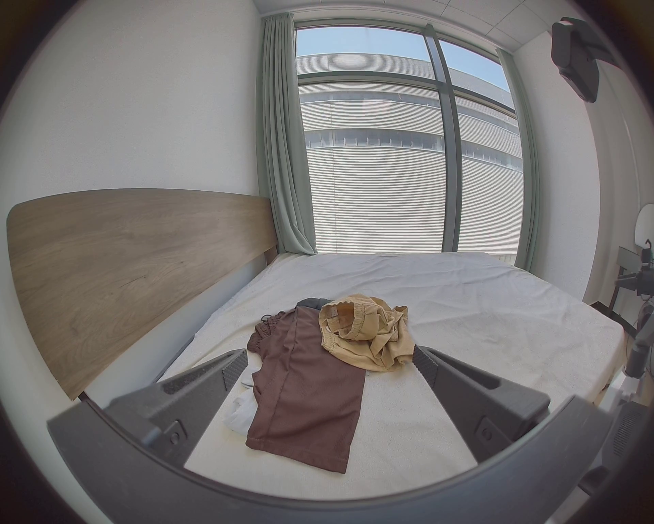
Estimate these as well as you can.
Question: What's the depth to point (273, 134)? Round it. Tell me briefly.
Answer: 114 centimeters or so.

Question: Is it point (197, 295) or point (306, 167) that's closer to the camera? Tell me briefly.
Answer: Point (197, 295) is nearer.

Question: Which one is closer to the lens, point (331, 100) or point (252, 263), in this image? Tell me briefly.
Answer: The nearer one is point (252, 263).

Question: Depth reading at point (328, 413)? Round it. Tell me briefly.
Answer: Somewhere near 27 centimeters.

